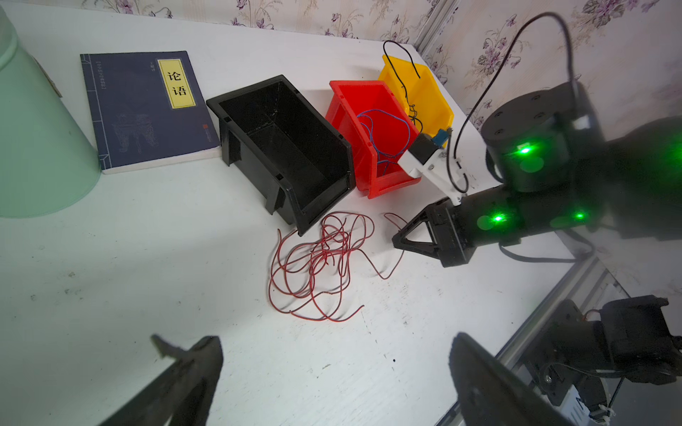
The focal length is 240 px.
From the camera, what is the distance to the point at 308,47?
0.540m

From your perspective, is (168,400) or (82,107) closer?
(168,400)

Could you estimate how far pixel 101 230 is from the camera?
0.825ft

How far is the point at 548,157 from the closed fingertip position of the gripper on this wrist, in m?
0.215

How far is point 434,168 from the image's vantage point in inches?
11.68

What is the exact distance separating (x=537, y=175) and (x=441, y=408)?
0.913 ft

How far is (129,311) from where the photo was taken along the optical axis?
232 mm

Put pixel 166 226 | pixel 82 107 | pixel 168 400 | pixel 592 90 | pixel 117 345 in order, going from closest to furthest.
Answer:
pixel 168 400, pixel 117 345, pixel 166 226, pixel 82 107, pixel 592 90

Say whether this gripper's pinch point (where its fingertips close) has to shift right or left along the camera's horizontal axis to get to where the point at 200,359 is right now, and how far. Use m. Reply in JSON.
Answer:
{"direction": "left", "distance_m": 0.047}

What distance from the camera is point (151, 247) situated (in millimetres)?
261

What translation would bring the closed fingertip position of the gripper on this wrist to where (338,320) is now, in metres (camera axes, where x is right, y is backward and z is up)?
(0.002, -0.193, -0.074)

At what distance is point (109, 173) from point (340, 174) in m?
0.282

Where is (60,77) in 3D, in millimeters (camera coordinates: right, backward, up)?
(-355, -306, 160)

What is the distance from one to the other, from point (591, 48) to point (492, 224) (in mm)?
594

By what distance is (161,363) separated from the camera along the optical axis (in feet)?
0.733

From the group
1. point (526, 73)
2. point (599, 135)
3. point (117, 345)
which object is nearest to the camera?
point (599, 135)

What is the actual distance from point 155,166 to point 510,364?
1.839 ft

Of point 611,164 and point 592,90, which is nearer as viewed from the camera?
point 611,164

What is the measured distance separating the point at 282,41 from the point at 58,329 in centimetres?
55.0

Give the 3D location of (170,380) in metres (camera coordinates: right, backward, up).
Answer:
(-0.049, -0.071, -0.047)

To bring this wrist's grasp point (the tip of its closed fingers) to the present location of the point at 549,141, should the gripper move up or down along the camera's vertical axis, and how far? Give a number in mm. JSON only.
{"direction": "up", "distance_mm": 100}

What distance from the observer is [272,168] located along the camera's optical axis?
0.268 metres

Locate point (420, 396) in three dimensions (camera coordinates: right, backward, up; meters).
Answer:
(0.103, -0.294, -0.215)

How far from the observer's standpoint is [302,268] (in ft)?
1.018

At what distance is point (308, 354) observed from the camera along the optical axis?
27.1cm

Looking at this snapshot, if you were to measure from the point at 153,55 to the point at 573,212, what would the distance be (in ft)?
1.803

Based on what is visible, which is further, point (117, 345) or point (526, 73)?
point (526, 73)
